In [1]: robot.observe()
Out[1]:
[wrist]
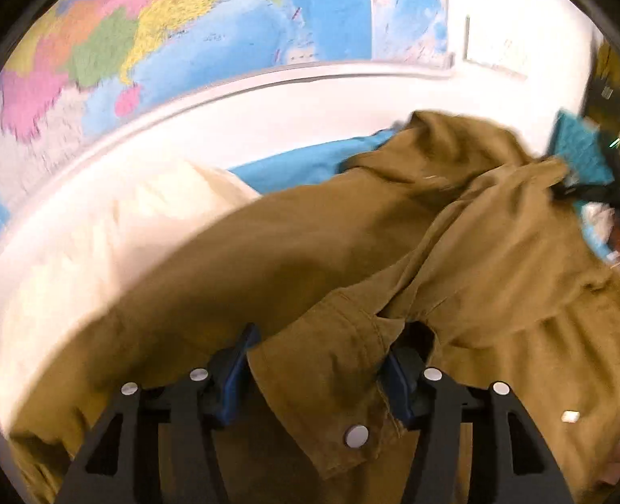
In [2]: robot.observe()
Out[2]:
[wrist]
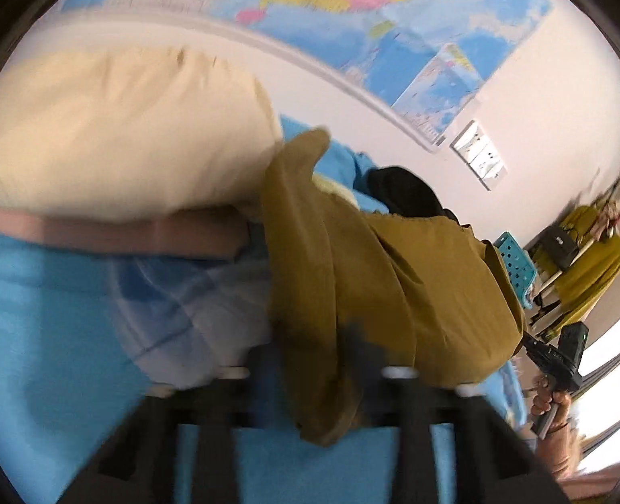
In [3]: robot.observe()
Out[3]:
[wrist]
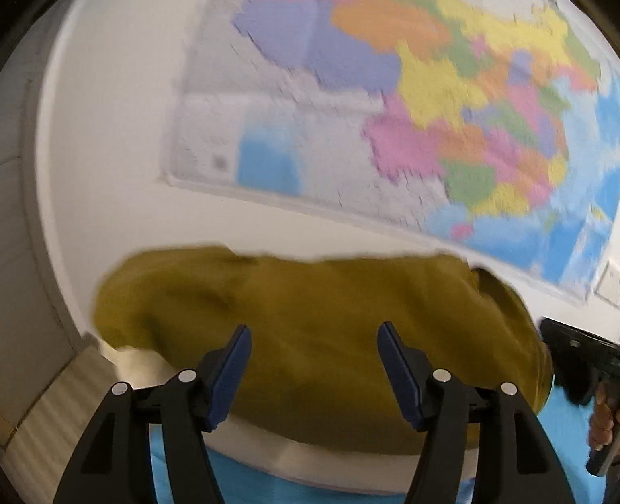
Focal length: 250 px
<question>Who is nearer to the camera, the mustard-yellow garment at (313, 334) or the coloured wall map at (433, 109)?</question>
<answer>mustard-yellow garment</answer>
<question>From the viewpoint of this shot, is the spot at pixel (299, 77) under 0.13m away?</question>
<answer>No</answer>
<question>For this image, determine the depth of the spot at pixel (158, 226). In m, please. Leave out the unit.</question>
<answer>0.441</answer>
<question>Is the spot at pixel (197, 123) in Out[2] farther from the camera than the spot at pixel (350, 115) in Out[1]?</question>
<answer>No</answer>
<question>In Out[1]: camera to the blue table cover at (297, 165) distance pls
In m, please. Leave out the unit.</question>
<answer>0.288</answer>
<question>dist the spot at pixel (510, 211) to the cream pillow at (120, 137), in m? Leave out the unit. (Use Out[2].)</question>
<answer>0.971</answer>
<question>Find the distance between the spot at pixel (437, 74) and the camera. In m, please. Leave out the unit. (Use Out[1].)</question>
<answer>0.257</answer>
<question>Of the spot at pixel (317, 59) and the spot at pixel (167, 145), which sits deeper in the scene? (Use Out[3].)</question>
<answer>spot at pixel (167, 145)</answer>
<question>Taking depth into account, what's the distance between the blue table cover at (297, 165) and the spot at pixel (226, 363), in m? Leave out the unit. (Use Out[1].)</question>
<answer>0.255</answer>
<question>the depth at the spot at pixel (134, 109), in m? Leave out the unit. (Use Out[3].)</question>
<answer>0.351</answer>
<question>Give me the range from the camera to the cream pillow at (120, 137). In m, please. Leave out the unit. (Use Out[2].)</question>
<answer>0.096</answer>
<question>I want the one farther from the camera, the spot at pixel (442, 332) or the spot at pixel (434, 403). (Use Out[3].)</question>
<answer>spot at pixel (442, 332)</answer>
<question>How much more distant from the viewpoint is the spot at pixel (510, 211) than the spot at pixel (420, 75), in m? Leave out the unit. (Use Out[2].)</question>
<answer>0.333</answer>
